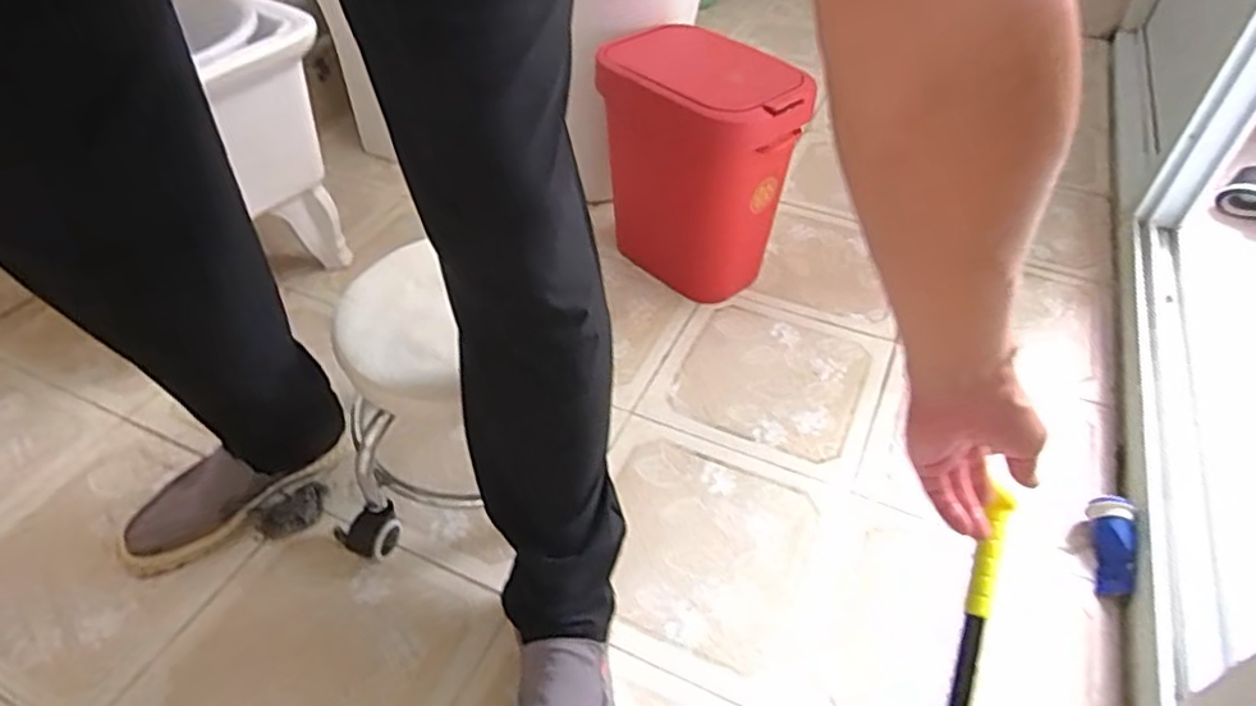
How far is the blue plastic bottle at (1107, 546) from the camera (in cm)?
82.7
